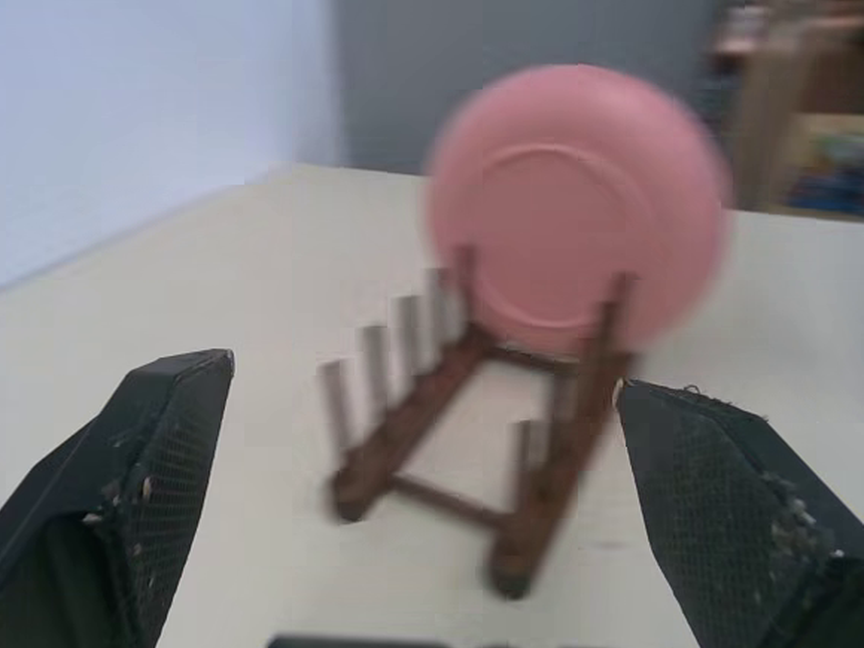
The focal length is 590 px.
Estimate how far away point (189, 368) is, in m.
0.08
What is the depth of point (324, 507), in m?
0.31
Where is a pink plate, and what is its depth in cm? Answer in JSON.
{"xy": [577, 176], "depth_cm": 30.4}
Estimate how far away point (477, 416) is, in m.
0.35
